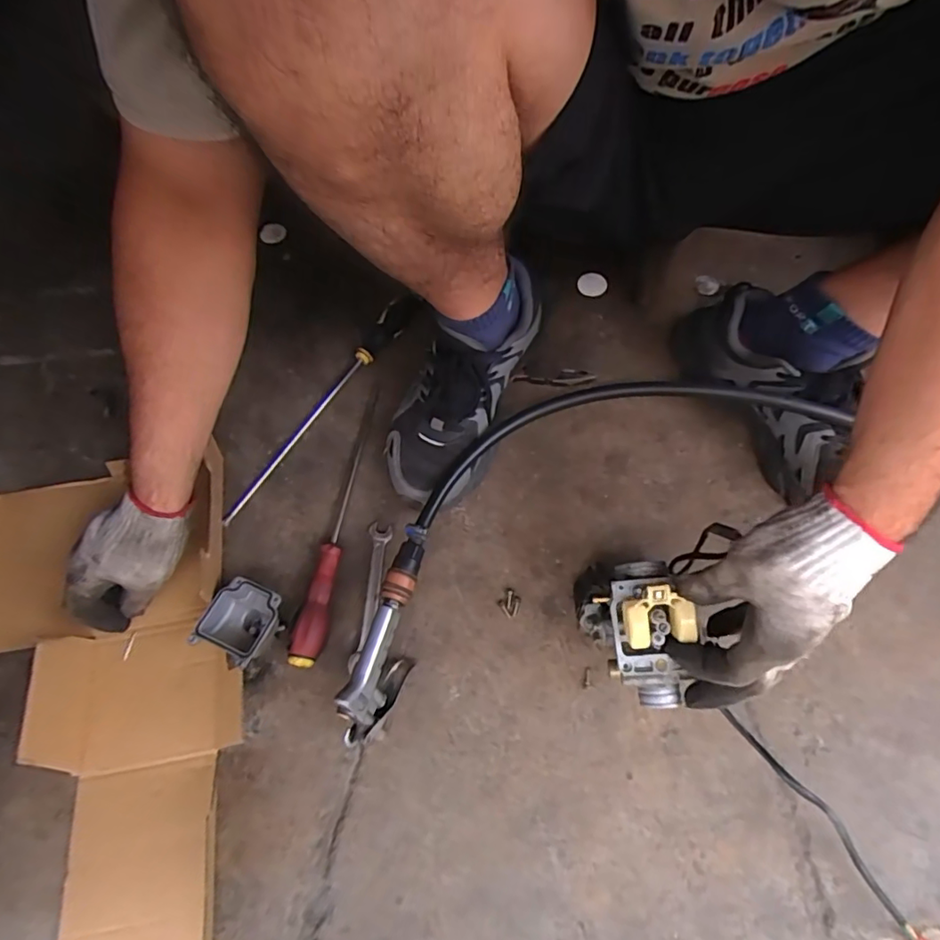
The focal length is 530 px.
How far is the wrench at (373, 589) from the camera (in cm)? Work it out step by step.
Opposite edges: (374, 523), (350, 674)
Actual span across the line of sight ≈ 14.7 cm
Apparent span = √((374 - 350)² + (674 - 523)²) = 153 px
Depth = focal length × actual span / apparent span = 530 × 14.7 / 153 = 50.9 cm
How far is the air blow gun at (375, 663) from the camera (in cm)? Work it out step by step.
Opposite edges: (424, 536), (344, 741)
Actual span across the line of sight ≈ 19.3 cm
Apparent span = √((424 - 344)² + (741 - 536)²) = 220 px
Depth = focal length × actual span / apparent span = 530 × 19.3 / 220 = 46.5 cm
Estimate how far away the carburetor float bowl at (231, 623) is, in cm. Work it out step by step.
Opposite edges: (278, 593), (233, 663)
Actual span across the line of sight ≈ 7.6 cm
Apparent span = √((278 - 233)² + (663 - 593)²) = 83 px
Depth = focal length × actual span / apparent span = 530 × 7.6 / 83 = 48.5 cm
